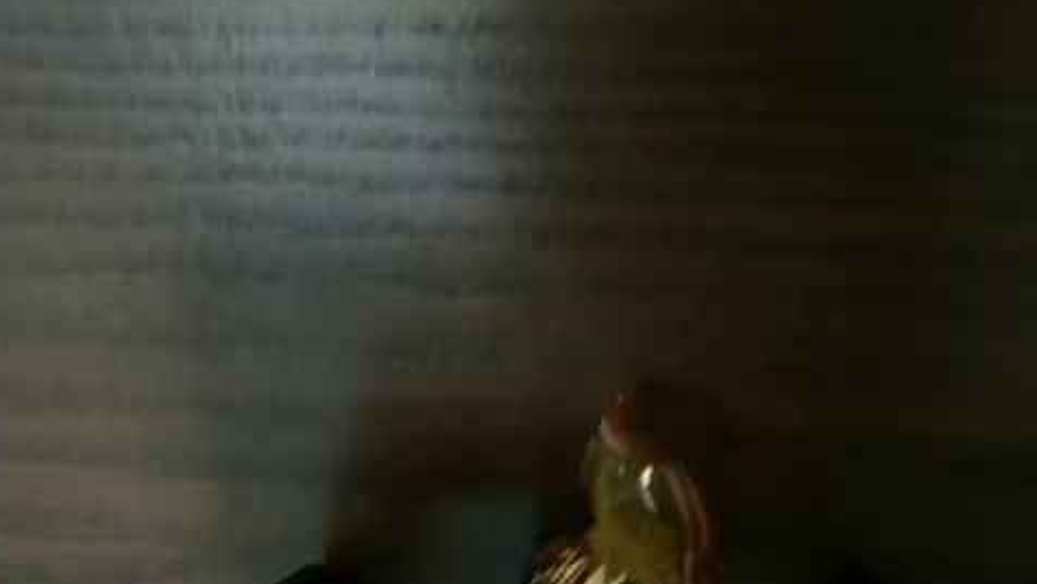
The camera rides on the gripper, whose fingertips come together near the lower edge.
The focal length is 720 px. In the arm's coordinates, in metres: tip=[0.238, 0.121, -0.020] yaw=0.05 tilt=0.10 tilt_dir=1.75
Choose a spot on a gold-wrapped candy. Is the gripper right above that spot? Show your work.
Gold-wrapped candy: pixel (628, 565)
Where the gripper would land: (599, 572)
Offset right in the picture ≈ 0.004 m
Offset up in the picture ≈ 0.012 m
Picture right, in the arm's axes = (cos(yaw), sin(yaw)) = (cos(0.05), sin(0.05)) = (0.999, 0.050)
Picture up, in the arm's axes = (-sin(yaw), cos(yaw)) = (-0.050, 0.999)
Move = offset right × picture right + offset up × picture up = 0.004 × (0.999, 0.050) + 0.012 × (-0.050, 0.999) = (0.003, 0.012) m
New position = tip + move = (0.238, 0.121) + (0.003, 0.012) = (0.241, 0.133) m
Length of the move = √(0.003² + 0.012²) = 0.012 m
Lined up (within 0.02 m)? 0.012 < 0.02, so yes
